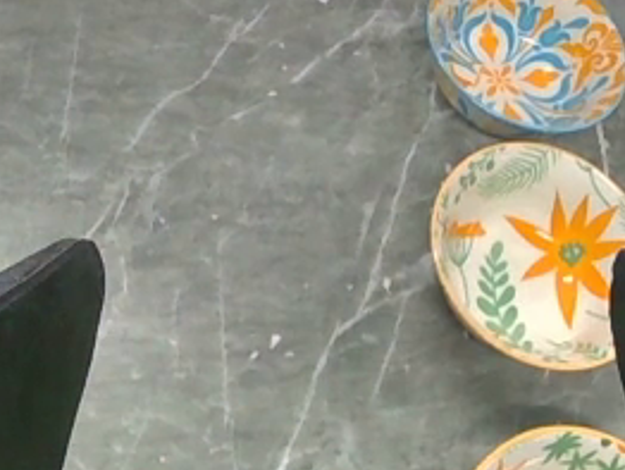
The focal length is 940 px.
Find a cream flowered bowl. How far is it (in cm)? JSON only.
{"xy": [530, 223], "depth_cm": 51.2}
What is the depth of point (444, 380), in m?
0.470
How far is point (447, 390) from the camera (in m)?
0.469
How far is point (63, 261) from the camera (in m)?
0.135
